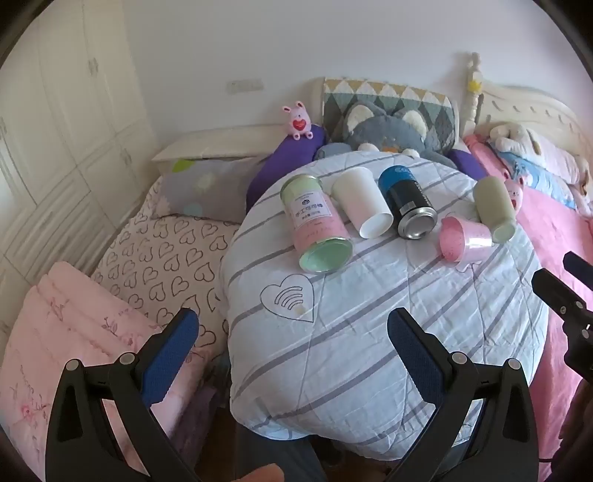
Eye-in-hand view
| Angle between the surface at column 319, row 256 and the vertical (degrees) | 3 |
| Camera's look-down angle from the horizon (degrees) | 48 |
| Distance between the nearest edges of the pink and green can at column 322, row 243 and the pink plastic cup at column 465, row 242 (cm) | 13.4 |
